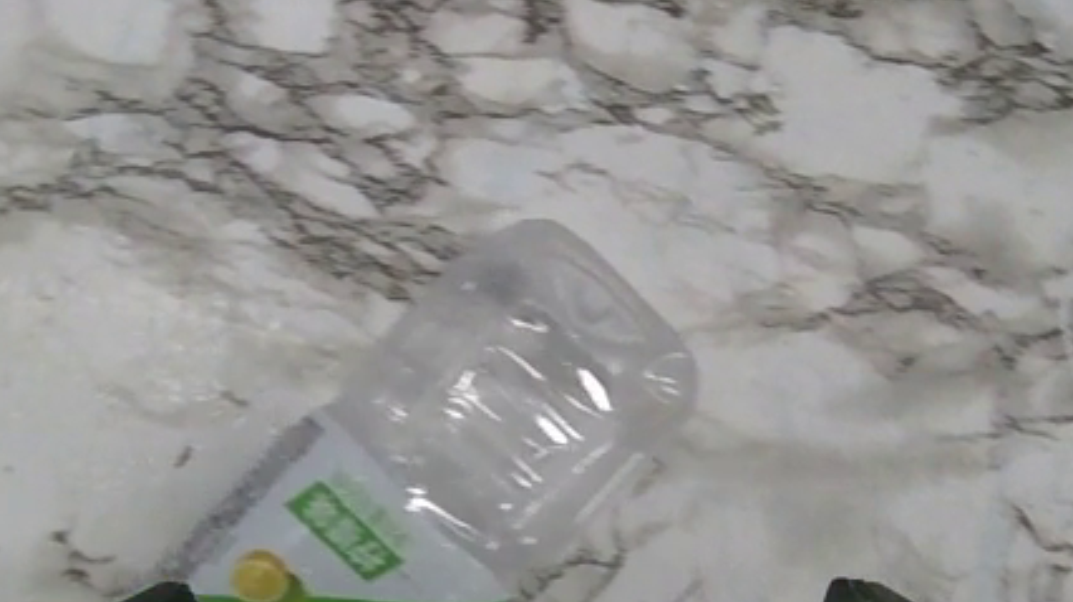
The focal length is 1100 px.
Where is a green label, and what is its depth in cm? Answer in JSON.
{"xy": [333, 522], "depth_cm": 22.6}
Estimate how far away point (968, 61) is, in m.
0.33
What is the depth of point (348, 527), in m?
0.23
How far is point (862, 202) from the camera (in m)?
0.32
